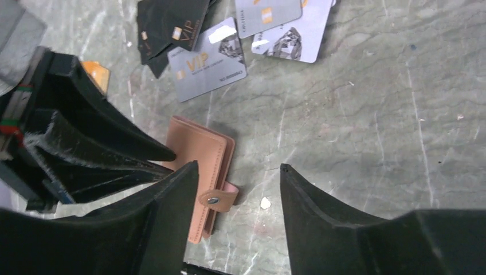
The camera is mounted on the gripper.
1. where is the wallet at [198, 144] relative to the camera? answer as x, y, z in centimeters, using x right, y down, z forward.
-4.6, 0.8, 22.9
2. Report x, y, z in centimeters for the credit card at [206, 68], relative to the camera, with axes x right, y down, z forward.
-3.8, -6.4, 23.4
